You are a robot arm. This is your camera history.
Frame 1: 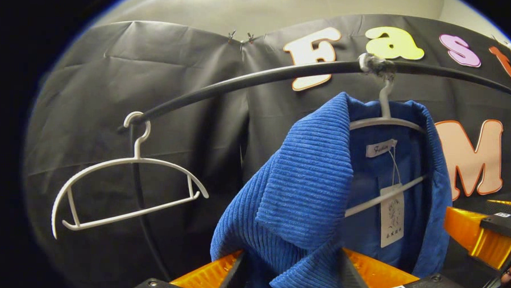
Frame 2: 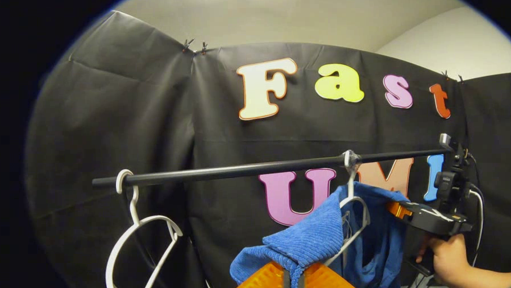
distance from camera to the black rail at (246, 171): 25.1 cm.
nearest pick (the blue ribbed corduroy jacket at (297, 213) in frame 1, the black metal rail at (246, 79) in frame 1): The blue ribbed corduroy jacket.
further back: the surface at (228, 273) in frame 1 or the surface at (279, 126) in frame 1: The surface at (279, 126) in frame 1.
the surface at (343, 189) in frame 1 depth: 9.1 cm.
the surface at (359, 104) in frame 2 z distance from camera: 69.4 cm.
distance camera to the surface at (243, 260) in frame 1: 10.8 cm.
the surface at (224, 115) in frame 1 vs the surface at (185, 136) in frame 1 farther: The surface at (224, 115) in frame 1.
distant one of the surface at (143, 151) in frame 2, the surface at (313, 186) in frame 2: The surface at (313, 186) in frame 2.
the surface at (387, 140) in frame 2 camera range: 64.8 cm.
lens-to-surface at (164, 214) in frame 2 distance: 53.0 cm.
